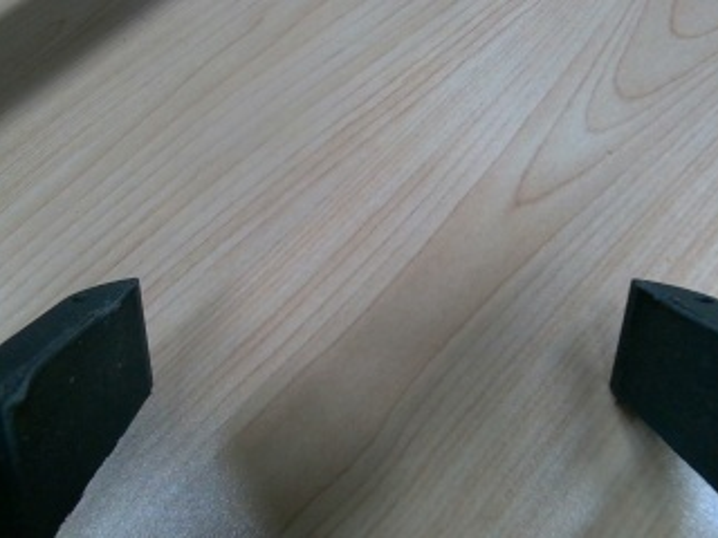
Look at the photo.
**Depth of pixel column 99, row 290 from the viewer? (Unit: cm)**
8.6 cm

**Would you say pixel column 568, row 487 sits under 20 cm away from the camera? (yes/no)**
yes

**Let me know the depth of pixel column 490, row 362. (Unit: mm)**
113 mm

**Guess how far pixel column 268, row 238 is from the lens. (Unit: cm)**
13.9 cm

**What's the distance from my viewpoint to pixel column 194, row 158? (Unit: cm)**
16.0 cm

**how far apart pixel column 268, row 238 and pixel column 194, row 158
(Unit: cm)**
4.6 cm

